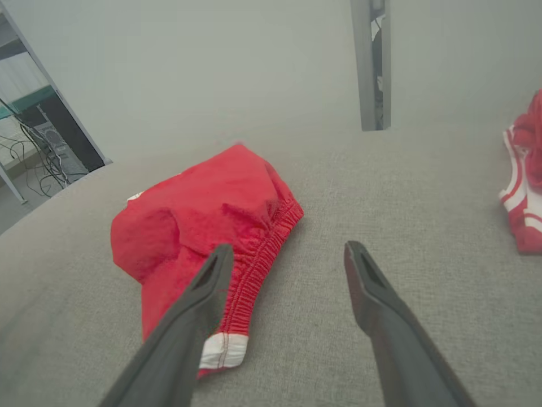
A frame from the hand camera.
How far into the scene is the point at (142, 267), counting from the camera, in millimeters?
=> Approximately 216 millimetres
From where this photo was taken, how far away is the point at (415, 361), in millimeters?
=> Approximately 59 millimetres
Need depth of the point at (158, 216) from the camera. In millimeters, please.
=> Approximately 204 millimetres
